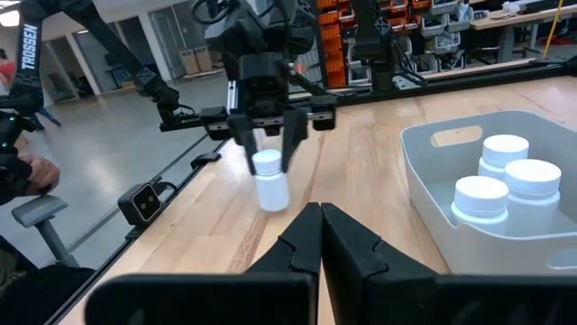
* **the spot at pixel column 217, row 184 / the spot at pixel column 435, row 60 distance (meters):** 2.11
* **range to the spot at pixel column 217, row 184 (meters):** 0.49
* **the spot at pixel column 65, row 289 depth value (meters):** 0.59
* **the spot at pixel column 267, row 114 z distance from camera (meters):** 0.39
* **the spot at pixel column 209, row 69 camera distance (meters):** 5.04
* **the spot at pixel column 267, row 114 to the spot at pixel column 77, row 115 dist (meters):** 6.03
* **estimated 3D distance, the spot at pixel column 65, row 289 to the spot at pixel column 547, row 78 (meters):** 1.08
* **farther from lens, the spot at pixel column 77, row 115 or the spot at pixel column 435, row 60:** spot at pixel column 77, row 115
